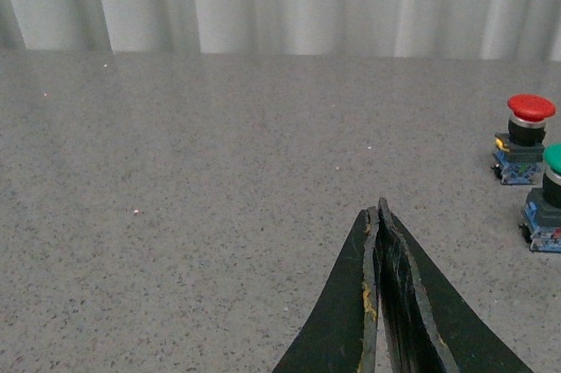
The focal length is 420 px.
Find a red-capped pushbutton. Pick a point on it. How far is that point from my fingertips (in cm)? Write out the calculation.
Where the fingertips would meet: pixel (366, 217), depth ≈ 10.2 cm
Red-capped pushbutton: pixel (528, 107), depth ≈ 34.8 cm
Forward = object depth − fingertip depth = 34.8 − 10.2 = 24.6 cm
Right of the fingertips ≈ 15.6 cm
Down from the fingertips ≈ -3.9 cm
Total distance = √(forward² + right² + down²) = √(24.6² + 15.6² + (-3.9)²) = 29.4 cm
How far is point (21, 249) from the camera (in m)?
0.304
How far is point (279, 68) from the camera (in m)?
0.644
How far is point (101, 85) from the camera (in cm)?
58.3
